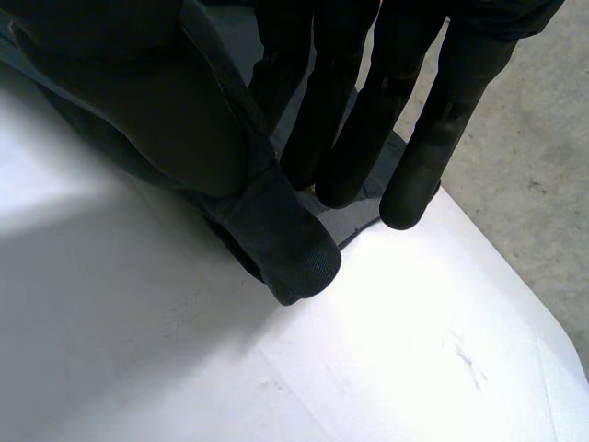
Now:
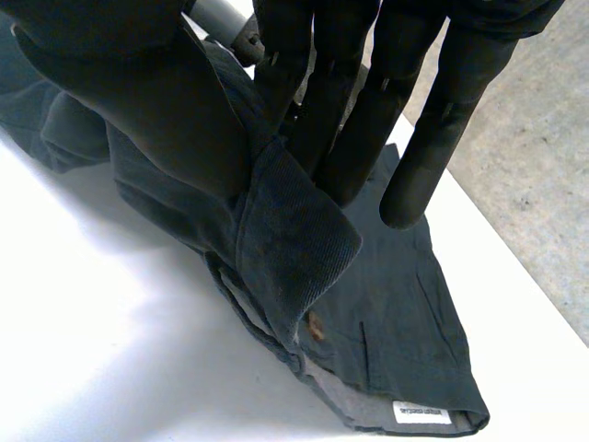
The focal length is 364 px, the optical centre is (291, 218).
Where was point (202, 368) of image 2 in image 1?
out of view
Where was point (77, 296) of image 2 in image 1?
out of view
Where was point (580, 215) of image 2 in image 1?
[488, 109]
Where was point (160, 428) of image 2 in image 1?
out of view
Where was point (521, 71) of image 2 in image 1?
out of view
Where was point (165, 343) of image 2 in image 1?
out of view
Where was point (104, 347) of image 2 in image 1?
out of view
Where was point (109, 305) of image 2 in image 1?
out of view
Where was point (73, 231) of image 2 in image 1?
out of view
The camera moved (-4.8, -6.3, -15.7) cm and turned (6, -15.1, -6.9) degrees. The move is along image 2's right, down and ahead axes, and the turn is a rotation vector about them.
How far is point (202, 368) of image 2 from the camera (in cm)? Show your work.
In image 1: out of view, so can't triangulate
Depth by eye ≈ 23.5 cm
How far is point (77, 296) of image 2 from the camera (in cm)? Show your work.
In image 1: out of view, so can't triangulate
Depth by eye ≈ 22.2 cm
